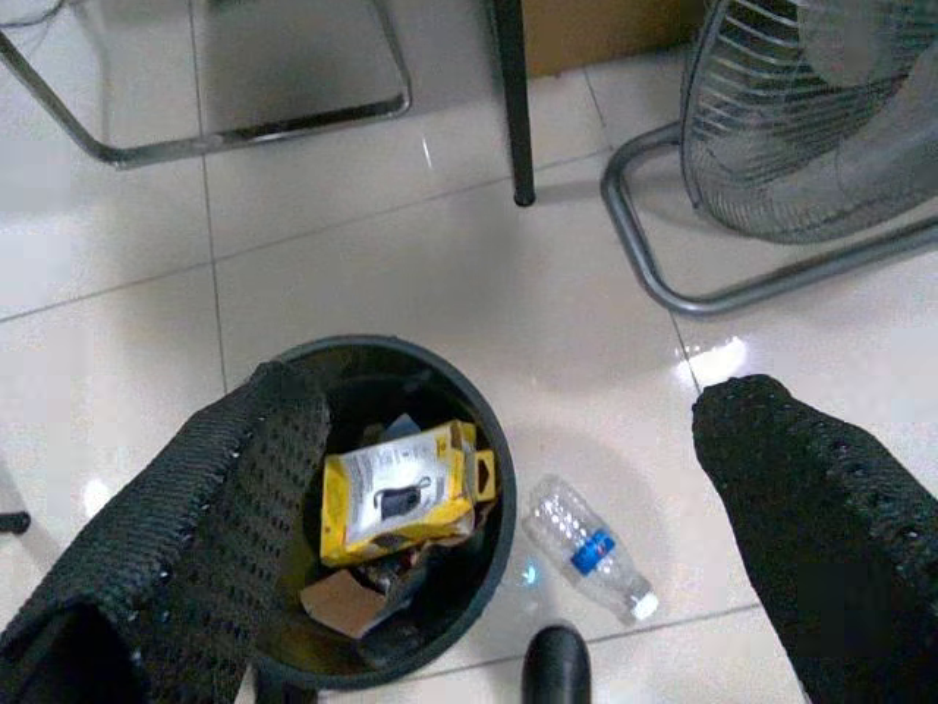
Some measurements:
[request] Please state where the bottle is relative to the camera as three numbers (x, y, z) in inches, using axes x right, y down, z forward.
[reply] (5.0, 8.6, 24.0)
